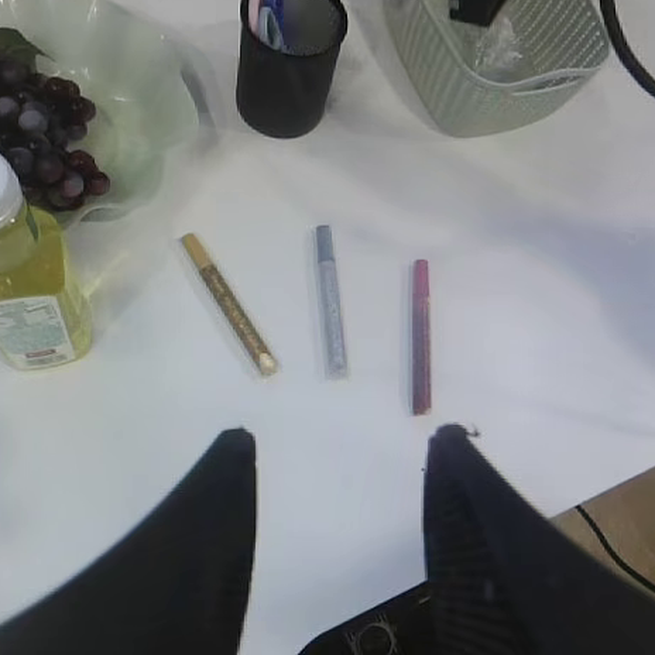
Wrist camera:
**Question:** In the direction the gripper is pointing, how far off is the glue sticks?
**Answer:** About 398 millimeters.

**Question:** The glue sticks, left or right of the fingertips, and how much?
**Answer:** Left 4 millimeters.

